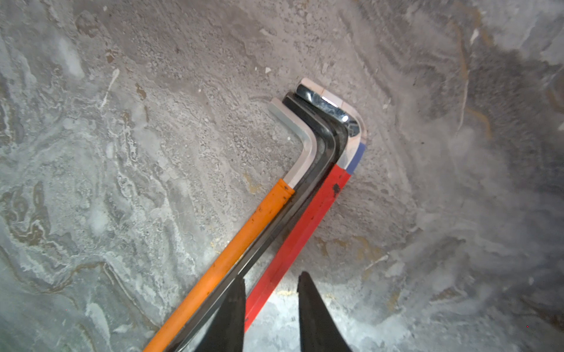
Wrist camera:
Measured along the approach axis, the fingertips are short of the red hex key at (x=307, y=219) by 1.0 inches.
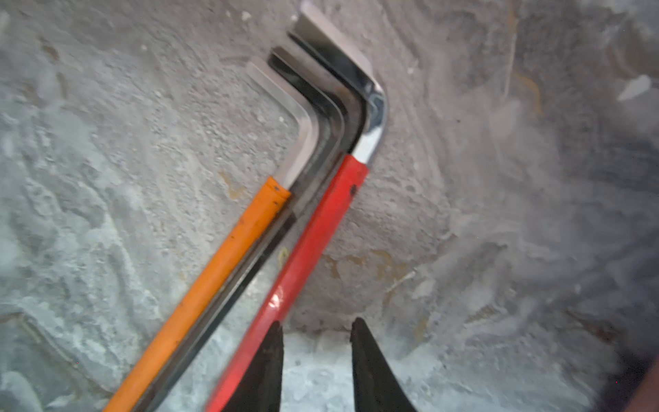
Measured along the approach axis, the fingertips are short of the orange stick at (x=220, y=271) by 0.6 inches.
